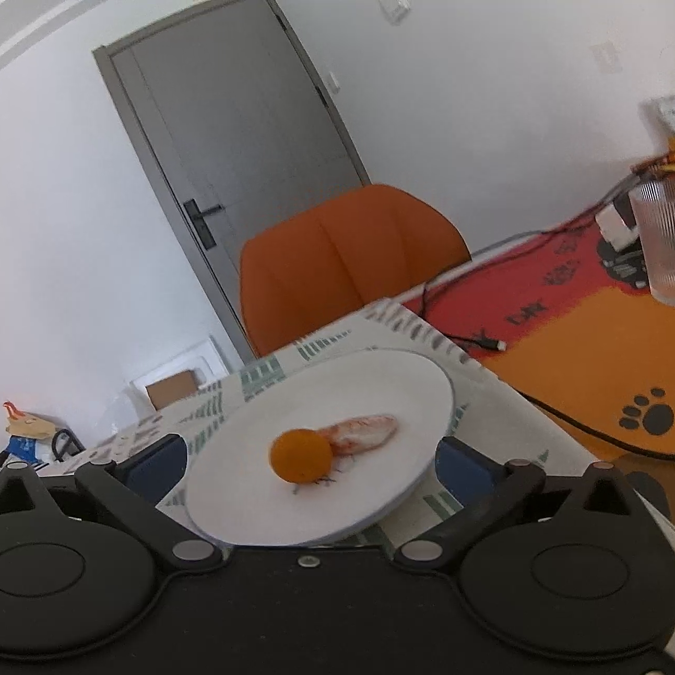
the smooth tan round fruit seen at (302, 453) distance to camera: 0.254 metres
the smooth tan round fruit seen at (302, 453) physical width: 0.043 metres
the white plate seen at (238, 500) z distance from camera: 0.264 metres
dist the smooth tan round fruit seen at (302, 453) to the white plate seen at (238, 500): 0.063 metres
